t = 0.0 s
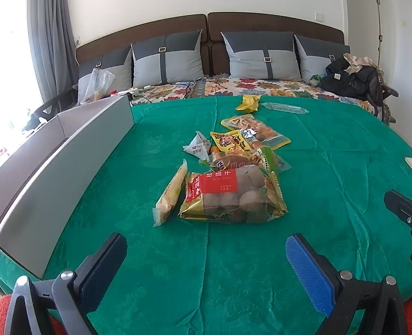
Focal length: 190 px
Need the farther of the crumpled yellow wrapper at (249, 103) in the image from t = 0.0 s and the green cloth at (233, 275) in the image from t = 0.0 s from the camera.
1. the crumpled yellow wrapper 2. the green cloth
1
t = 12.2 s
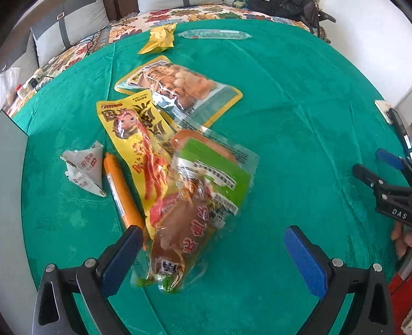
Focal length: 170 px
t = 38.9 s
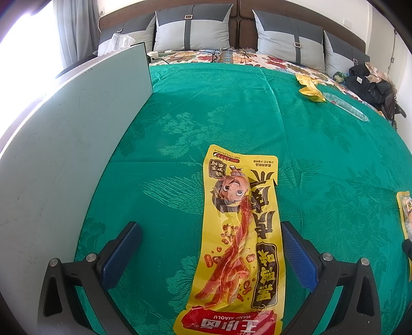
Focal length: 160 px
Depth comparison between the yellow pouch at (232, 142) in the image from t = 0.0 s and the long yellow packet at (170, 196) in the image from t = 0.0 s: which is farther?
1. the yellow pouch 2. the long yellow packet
1
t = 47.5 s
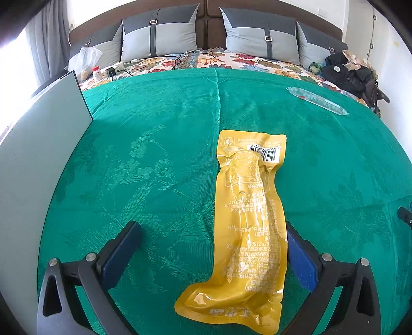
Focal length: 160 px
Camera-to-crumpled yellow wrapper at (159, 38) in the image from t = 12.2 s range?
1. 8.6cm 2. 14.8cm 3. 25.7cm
3
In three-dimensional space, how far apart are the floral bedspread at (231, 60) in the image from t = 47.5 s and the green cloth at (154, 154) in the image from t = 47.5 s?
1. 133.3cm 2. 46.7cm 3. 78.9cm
3
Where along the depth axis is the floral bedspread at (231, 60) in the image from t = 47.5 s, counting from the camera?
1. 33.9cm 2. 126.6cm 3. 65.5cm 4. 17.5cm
3
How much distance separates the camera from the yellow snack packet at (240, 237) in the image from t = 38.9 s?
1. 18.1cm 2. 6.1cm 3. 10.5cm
3
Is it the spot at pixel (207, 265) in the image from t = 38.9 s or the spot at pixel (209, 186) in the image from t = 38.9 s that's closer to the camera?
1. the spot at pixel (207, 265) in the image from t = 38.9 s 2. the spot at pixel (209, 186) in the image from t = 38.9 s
1
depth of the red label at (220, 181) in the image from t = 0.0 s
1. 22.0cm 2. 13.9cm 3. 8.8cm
1
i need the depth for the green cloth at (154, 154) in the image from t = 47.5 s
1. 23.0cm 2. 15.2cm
2
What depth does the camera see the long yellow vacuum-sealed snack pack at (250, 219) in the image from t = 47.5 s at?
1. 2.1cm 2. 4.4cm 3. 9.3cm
3
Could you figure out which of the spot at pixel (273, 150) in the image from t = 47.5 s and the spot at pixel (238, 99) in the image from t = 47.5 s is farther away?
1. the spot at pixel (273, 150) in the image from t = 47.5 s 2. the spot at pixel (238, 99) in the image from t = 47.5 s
2
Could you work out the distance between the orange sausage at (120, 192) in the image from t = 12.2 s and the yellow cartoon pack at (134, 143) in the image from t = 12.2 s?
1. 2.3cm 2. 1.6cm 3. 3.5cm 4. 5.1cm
4
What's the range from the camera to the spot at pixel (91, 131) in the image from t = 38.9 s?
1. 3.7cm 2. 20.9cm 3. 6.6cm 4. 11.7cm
4
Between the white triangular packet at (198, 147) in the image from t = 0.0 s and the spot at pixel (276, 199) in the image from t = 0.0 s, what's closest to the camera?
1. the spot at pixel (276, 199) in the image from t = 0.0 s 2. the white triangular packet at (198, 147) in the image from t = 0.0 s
1
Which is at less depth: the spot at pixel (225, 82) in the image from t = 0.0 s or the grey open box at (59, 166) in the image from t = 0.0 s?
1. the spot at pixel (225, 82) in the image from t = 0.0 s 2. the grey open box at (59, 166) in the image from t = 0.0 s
2
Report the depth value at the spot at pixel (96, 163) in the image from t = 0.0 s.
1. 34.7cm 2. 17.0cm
1
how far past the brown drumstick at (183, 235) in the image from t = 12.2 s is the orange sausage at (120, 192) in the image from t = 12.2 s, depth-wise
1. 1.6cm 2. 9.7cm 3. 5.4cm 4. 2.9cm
4
